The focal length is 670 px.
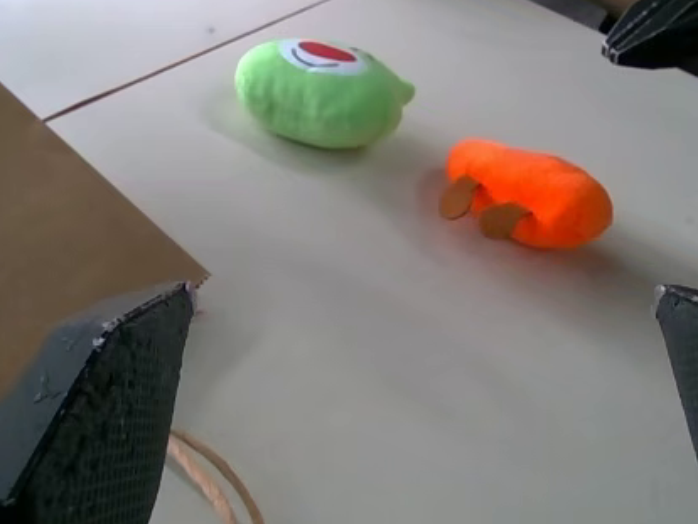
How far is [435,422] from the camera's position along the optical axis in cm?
26.1

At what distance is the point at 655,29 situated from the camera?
234 mm

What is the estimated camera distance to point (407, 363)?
0.912 feet

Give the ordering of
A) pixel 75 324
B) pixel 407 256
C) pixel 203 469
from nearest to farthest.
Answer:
pixel 75 324, pixel 203 469, pixel 407 256

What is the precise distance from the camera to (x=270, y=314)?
0.277 metres

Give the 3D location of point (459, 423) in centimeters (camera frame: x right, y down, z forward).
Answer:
(4.4, 6.4, 26.3)

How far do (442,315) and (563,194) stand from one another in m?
0.089

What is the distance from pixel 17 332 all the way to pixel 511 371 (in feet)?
0.643

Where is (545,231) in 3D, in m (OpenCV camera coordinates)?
(0.099, -0.015, 0.333)

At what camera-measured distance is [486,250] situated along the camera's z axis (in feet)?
1.147

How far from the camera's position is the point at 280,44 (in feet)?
1.191

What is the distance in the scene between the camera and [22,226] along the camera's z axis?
9.65 inches

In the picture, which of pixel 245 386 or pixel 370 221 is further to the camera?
pixel 370 221

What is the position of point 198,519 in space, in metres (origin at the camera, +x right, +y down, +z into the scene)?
(-0.047, 0.081, 0.207)

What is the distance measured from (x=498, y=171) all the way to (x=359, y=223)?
76 mm

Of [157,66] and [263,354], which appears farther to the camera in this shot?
[157,66]

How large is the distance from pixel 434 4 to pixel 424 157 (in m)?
0.274

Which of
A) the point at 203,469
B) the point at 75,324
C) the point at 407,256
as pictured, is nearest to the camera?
the point at 75,324

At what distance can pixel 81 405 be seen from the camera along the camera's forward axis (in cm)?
6.6

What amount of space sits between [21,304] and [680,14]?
25.1 cm

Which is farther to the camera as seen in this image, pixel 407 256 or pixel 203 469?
pixel 407 256

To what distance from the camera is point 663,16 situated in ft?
0.768
